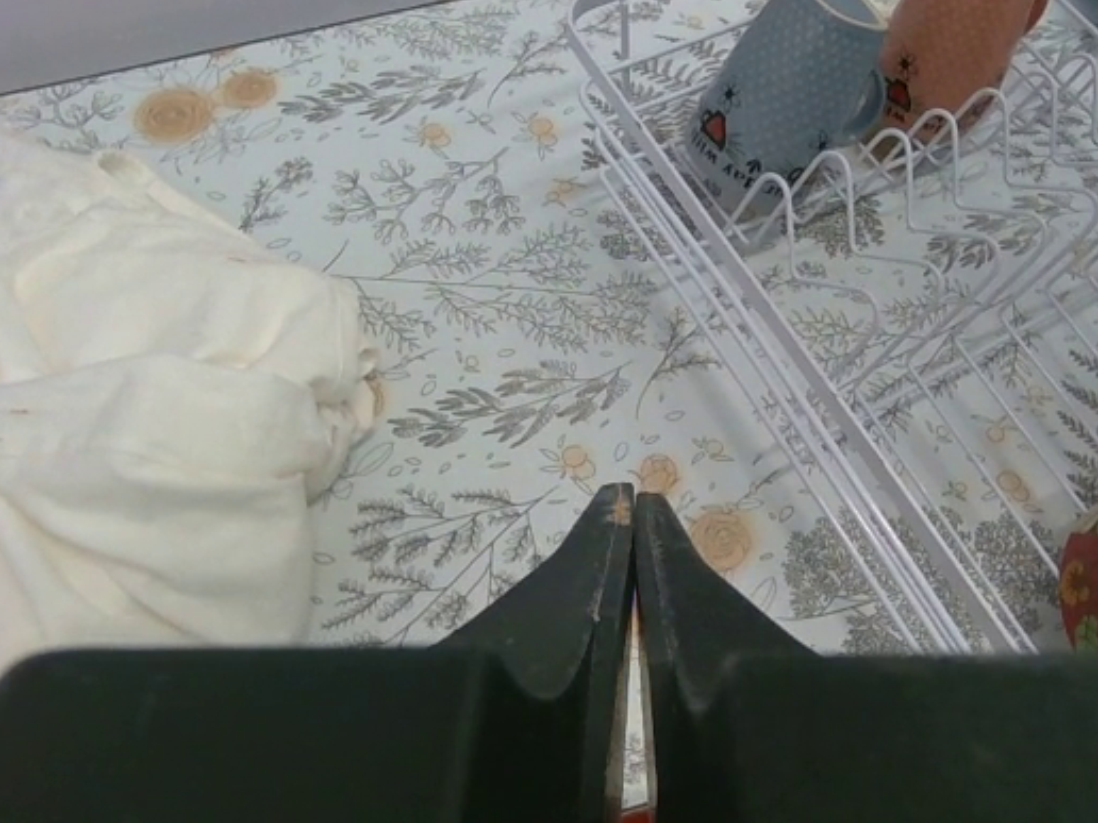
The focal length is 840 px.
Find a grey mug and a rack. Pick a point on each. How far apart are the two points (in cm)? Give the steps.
Grey mug: at (796, 90), depth ≈ 36.0 cm
Rack: at (1037, 292), depth ≈ 43.6 cm
Gap in the image plane ≈ 16.0 cm
Depth gap = 43.6 - 36.0 = 7.6 cm
Distance = √(gap in the image plane² + depth gap²) = √(16.0² + 7.6²) = 17.7 cm
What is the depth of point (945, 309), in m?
0.43
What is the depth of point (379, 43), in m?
0.47
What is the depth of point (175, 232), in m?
0.37
